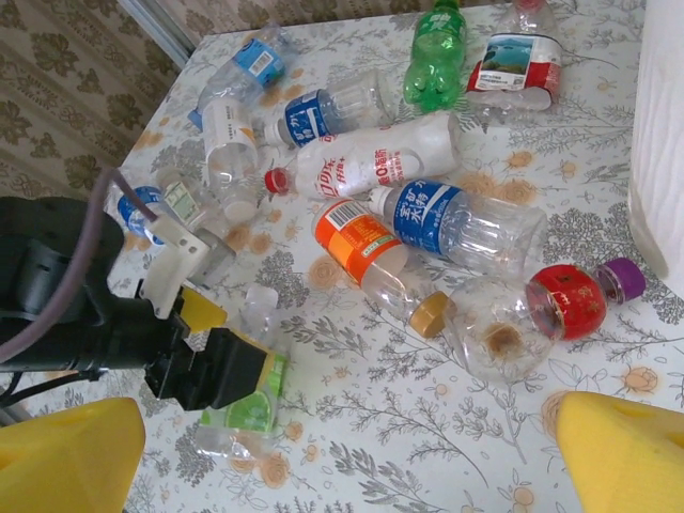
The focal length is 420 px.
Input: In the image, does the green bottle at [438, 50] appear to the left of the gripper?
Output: No
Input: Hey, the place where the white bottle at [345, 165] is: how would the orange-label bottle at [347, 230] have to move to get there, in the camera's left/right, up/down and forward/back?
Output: Left: 0.1 in, up: 2.9 in, forward: 2.4 in
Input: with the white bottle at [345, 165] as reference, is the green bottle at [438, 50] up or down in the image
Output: Up
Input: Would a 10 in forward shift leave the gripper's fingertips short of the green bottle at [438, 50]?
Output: Yes
